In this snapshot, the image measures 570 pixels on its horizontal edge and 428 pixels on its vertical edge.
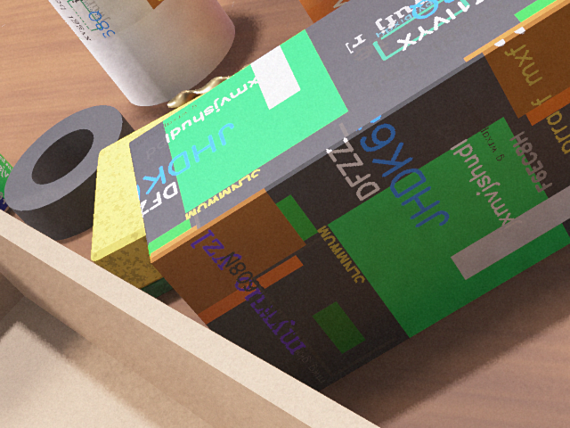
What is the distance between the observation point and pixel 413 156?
29.3 cm

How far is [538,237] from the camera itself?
317mm

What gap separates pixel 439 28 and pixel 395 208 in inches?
1.90

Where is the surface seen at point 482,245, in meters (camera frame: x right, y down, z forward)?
(0.055, 0.009, 0.314)

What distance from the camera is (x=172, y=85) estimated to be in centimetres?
50.0

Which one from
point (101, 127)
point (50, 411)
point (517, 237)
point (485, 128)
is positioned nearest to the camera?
point (485, 128)

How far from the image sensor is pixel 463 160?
0.297m

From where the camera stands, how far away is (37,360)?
1.357 ft

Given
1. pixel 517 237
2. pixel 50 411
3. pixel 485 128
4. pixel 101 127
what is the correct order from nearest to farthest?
pixel 485 128 → pixel 517 237 → pixel 50 411 → pixel 101 127

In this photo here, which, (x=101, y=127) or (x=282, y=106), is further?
(x=101, y=127)

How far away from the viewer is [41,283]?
365 millimetres

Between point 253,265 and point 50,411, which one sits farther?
point 50,411

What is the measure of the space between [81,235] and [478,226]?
8.10 inches

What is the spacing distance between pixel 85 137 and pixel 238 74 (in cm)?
17.0

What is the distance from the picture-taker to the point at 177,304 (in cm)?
39.8

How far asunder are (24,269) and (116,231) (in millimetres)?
40

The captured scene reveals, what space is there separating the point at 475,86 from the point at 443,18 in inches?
1.00

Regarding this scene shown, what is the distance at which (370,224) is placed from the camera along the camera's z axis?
30.2 centimetres

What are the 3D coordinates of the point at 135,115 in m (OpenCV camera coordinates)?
(-0.067, -0.044, 0.512)

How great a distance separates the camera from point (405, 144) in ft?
0.953

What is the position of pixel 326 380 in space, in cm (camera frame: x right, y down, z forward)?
(1.2, 4.8, 33.0)

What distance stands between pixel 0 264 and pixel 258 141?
5.88 inches
